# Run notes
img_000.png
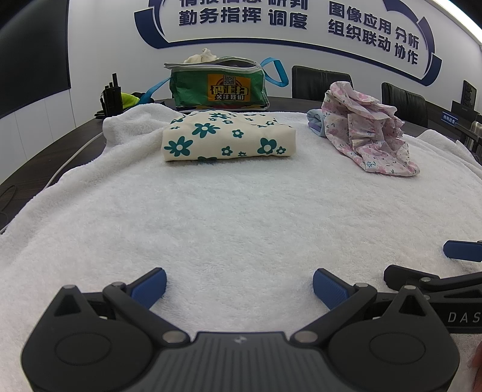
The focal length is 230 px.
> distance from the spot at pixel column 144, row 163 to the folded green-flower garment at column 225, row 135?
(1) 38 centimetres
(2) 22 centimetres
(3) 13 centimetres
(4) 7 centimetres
3
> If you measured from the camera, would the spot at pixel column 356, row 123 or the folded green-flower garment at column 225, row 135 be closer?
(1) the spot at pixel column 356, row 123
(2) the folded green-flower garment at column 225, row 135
2
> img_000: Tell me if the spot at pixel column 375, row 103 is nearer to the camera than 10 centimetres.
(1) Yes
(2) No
2
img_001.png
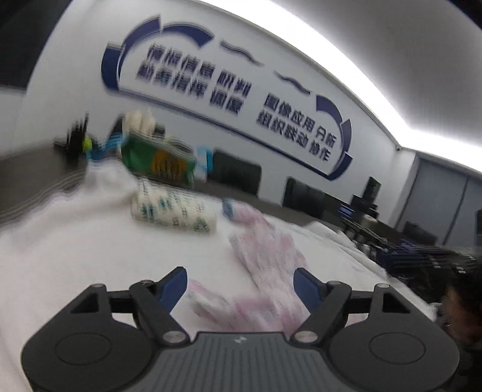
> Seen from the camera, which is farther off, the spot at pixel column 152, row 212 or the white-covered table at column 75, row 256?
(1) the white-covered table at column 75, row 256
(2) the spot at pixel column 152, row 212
2
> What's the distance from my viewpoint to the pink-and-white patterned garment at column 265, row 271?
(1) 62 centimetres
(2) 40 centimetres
2
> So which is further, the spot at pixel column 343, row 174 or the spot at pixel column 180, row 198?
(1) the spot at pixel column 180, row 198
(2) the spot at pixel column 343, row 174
2
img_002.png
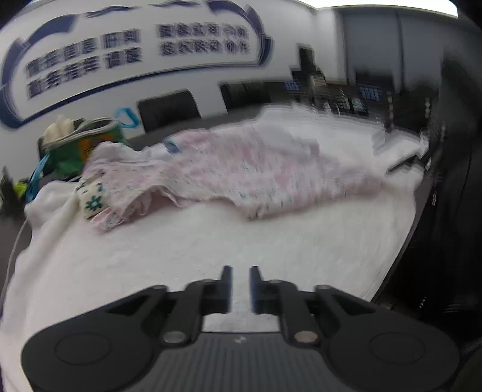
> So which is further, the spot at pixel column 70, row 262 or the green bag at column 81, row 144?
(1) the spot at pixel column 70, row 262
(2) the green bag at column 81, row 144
2
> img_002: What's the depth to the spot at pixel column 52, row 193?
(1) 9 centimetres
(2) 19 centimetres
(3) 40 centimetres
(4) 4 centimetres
3
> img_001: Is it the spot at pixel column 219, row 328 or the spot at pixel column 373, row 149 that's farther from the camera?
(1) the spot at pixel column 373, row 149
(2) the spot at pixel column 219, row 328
1
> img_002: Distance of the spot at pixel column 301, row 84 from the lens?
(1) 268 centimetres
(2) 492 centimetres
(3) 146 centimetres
1
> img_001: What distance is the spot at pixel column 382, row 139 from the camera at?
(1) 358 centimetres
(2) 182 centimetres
1
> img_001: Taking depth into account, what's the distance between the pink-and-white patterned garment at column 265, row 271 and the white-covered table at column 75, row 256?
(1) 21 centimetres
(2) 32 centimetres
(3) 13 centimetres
2
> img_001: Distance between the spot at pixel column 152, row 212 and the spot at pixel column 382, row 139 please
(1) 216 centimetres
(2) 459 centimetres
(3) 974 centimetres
2
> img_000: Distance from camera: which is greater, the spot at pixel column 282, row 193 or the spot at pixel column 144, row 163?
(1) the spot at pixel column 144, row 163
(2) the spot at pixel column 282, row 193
1
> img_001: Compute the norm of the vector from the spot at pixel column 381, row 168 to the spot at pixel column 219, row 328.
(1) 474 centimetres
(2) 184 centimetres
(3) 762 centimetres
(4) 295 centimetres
1
